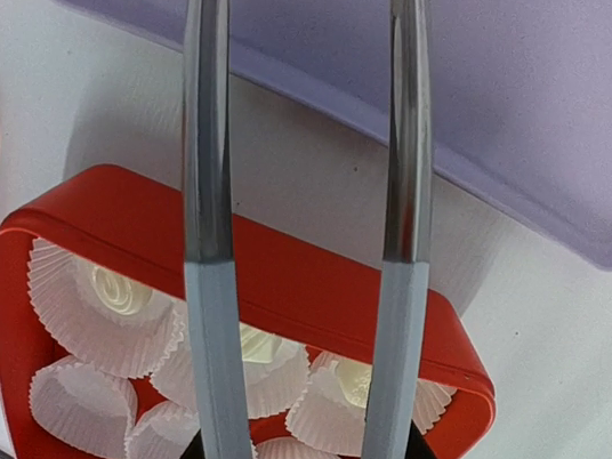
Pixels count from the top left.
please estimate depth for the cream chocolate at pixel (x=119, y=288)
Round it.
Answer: 15cm
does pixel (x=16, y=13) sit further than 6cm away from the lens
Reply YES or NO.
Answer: YES
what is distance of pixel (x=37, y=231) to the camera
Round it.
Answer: 9cm
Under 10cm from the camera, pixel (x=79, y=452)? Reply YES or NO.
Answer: NO
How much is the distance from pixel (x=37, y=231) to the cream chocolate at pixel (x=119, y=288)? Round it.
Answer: 6cm
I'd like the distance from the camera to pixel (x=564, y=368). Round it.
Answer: 19cm
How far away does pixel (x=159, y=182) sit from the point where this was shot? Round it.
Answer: 15cm
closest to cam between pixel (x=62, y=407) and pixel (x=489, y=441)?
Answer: pixel (x=62, y=407)
